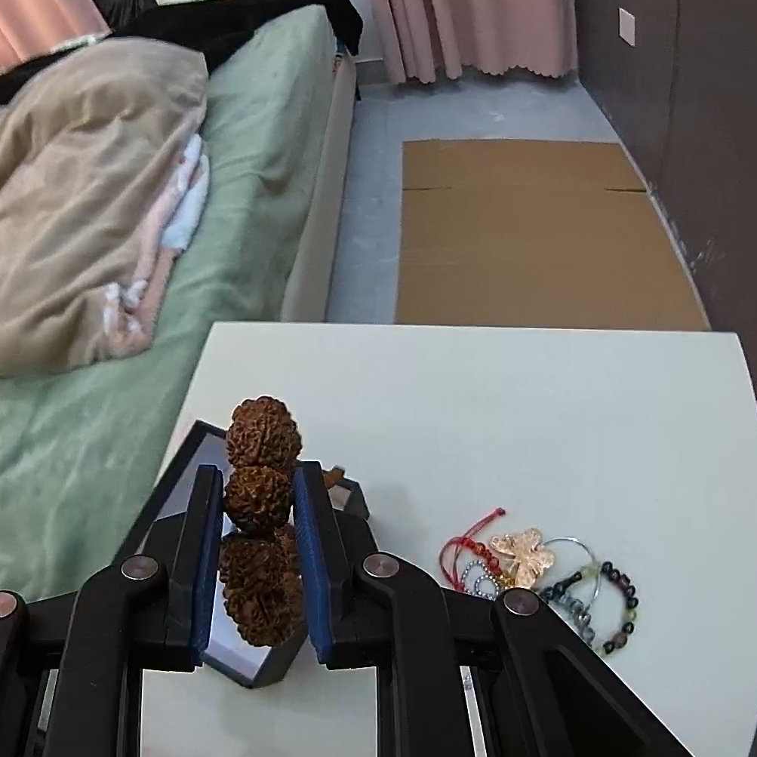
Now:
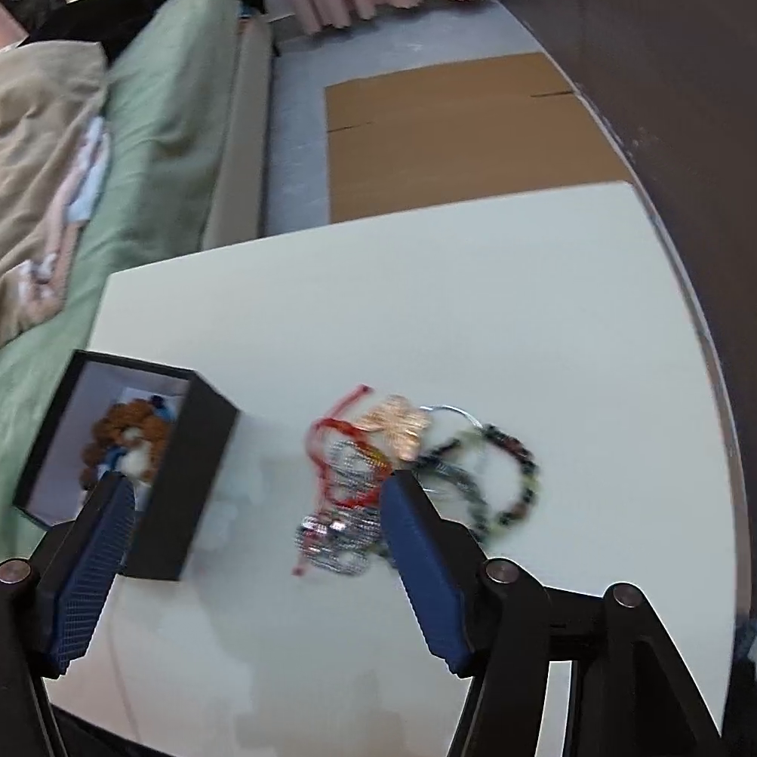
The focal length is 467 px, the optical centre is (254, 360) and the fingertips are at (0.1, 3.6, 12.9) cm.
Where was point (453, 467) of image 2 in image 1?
[573, 598]
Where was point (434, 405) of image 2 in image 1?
[558, 536]
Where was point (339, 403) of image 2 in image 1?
[476, 524]
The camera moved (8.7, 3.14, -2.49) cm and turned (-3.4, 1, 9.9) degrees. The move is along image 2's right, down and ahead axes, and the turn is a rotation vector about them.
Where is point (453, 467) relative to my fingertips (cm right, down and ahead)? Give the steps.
Same point in image 1: (573, 598)
Lens distortion: too large to triangulate
Depth ≈ 21.8 cm
Right of the camera ≈ 10.2 cm
Down from the camera ≈ 5.5 cm
From the fingertips = (right, down, depth) - fingertips = (10.2, 5.5, 21.8) - (0.1, 3.6, 12.9) = (10.1, 1.9, 8.9) cm
Between the fingers? no
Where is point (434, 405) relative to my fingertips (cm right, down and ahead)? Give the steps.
Same point in image 1: (558, 536)
Lens distortion: too large to triangulate
Depth ≈ 24.1 cm
Right of the camera ≈ 9.8 cm
Down from the camera ≈ 2.5 cm
From the fingertips = (right, down, depth) - fingertips = (9.8, 2.5, 24.1) - (0.1, 3.6, 12.9) = (9.7, -1.1, 11.2) cm
Between the fingers? no
